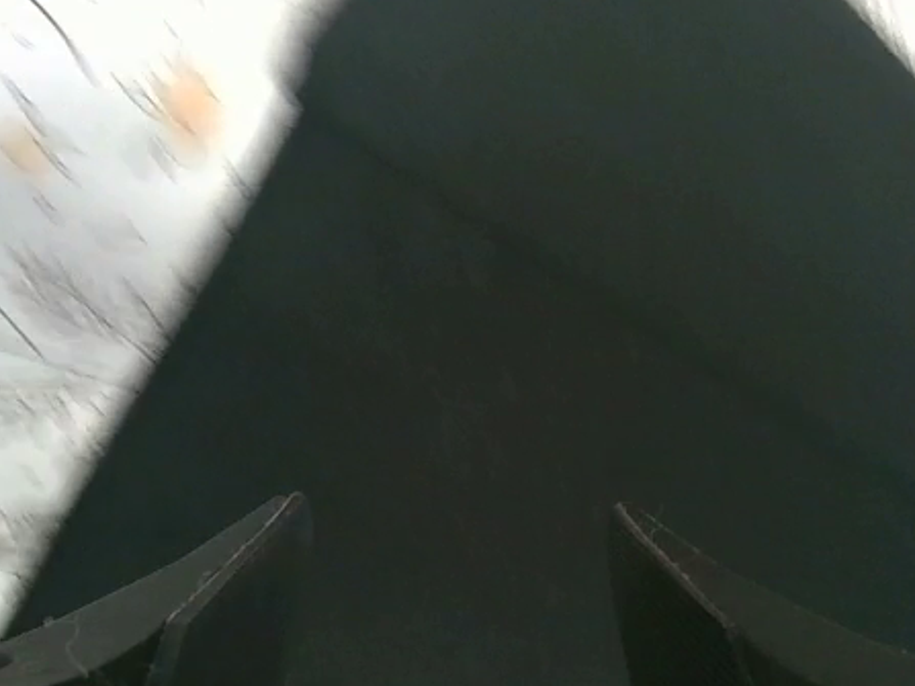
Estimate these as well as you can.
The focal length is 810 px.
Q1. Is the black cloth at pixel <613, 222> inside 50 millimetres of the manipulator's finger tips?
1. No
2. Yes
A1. 1

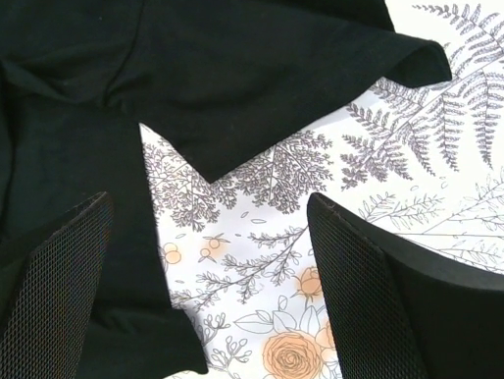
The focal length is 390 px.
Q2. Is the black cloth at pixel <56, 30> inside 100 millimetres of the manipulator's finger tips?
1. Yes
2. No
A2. 2

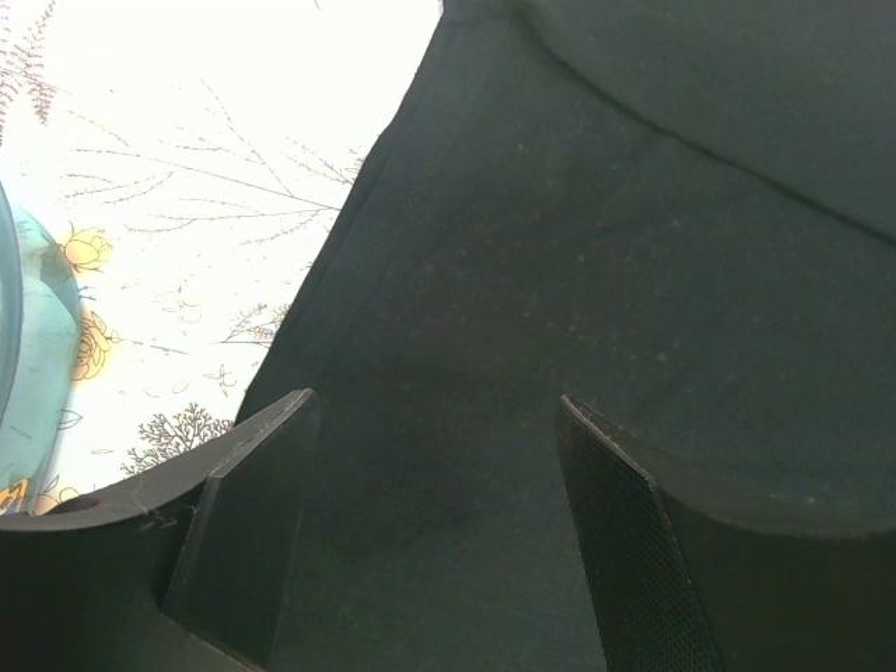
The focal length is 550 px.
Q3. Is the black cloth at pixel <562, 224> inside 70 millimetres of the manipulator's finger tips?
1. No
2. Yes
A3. 1

